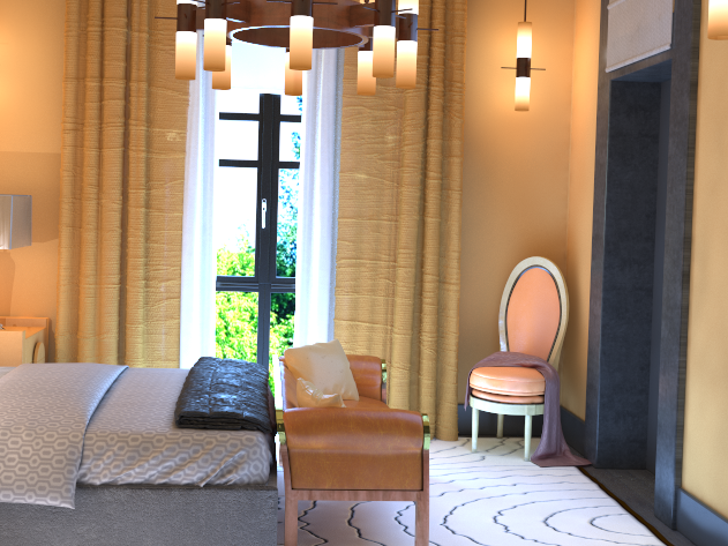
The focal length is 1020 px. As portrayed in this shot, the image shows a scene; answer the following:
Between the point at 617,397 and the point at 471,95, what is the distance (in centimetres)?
205

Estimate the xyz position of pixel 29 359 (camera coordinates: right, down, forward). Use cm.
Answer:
(-188, 49, 572)

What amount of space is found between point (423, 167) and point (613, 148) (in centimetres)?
117

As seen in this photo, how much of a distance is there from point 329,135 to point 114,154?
1282mm

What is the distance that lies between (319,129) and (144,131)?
104 centimetres

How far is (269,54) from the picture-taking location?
6469 millimetres

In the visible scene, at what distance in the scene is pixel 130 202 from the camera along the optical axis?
19.8 feet

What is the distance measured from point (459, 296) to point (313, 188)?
1111 mm

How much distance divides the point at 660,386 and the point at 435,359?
169 centimetres

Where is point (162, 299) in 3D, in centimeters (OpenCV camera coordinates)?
(-122, 16, 615)

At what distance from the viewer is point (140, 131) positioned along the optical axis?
6.00m

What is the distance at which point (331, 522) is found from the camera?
4.62 m

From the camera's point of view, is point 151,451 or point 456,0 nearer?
point 151,451

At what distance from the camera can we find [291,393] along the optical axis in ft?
15.1

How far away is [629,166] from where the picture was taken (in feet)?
18.7

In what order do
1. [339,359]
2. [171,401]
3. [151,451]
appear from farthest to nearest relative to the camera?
[339,359], [171,401], [151,451]

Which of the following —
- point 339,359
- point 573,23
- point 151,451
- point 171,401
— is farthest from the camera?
point 573,23

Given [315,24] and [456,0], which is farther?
[456,0]

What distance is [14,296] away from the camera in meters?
6.20

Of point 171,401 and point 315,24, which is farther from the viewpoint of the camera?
point 171,401

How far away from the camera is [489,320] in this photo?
650 cm

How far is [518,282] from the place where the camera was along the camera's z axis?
20.9 ft

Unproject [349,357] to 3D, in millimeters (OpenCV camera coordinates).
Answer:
(-82, 454, 5555)
